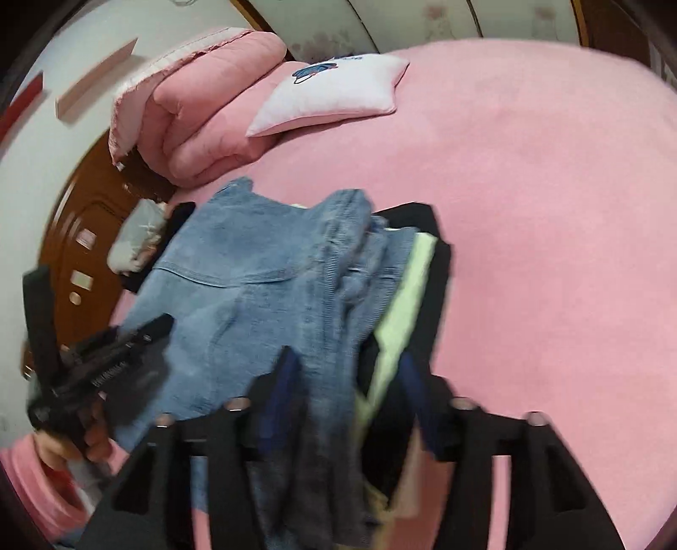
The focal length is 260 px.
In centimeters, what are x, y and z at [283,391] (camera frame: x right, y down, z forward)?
(-2.2, 3.6, 8.5)

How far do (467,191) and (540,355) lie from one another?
0.573 feet

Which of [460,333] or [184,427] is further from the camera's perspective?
[460,333]

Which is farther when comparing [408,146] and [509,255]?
[408,146]

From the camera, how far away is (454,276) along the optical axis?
20.4 cm

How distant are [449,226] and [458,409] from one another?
0.195 metres

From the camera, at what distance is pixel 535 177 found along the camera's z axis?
0.690ft

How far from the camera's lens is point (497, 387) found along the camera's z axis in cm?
15.4

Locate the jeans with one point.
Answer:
(330,270)

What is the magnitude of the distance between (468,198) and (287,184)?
257 mm

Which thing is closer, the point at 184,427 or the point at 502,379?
the point at 184,427

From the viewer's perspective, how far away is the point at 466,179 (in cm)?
24.4

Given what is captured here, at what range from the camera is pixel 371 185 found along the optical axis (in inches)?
11.48

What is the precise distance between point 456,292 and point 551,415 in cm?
12.7

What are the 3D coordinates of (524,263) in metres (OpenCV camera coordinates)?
(0.151, -0.021, 0.183)

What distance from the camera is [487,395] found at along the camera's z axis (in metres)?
0.155

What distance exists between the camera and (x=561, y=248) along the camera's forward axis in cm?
16.9

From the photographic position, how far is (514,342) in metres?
0.163
